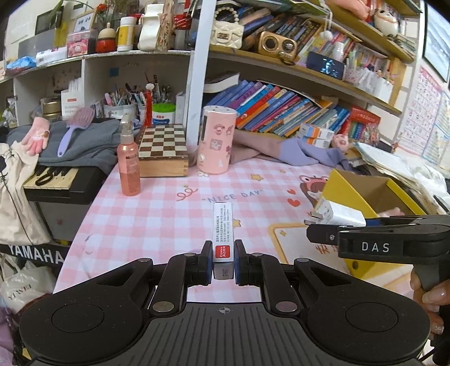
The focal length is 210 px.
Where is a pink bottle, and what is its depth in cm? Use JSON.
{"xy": [219, 120], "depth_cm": 46.6}
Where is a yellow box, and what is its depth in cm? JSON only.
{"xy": [369, 194], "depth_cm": 48.4}
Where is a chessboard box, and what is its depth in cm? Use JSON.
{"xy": [163, 151], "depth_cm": 50.1}
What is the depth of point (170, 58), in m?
0.74
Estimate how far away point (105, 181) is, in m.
0.45
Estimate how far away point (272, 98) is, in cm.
71.2
